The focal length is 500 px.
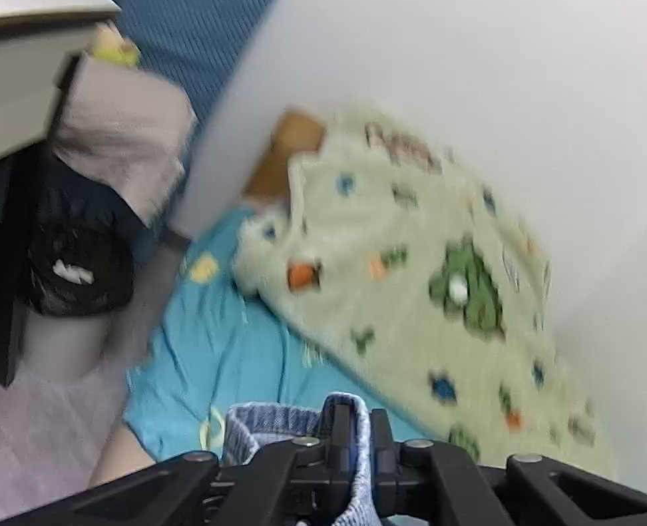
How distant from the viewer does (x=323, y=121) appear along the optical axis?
4.000 feet

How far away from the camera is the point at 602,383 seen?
3.964 ft

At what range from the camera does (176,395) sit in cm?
59.1

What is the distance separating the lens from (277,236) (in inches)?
30.77

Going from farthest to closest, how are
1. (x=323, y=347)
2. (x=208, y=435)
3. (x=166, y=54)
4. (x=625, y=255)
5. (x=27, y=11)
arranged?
1. (x=625, y=255)
2. (x=166, y=54)
3. (x=323, y=347)
4. (x=208, y=435)
5. (x=27, y=11)

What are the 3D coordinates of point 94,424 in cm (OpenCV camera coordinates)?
(-46.7, 31.4, 88.9)

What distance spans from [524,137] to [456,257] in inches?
21.66

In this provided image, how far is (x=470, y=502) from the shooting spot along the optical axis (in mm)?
71

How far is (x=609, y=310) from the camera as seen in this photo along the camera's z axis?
4.313ft

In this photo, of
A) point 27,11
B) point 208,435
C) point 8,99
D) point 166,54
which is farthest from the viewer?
point 166,54

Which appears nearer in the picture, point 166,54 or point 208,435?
point 208,435

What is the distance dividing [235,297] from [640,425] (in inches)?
40.01

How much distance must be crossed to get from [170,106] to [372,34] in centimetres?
53.7

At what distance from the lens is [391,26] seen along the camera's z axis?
111.1 cm

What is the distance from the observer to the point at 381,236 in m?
0.849

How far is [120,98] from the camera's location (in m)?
0.820

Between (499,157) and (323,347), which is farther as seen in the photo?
(499,157)

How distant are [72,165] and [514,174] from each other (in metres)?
1.077

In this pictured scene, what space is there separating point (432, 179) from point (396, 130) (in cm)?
19.8

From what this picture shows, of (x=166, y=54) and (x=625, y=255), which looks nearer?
(x=166, y=54)

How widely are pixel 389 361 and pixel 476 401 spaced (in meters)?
0.174

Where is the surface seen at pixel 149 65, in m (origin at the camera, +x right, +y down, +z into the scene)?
(-0.416, -0.470, 1.063)

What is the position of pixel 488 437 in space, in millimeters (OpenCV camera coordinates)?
(281, 297, 777)
